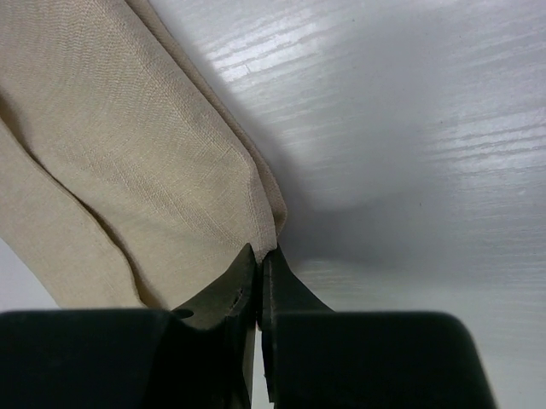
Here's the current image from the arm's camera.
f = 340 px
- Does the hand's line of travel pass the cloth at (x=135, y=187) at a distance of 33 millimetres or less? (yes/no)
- No
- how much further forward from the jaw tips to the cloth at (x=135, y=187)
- 1.3 inches
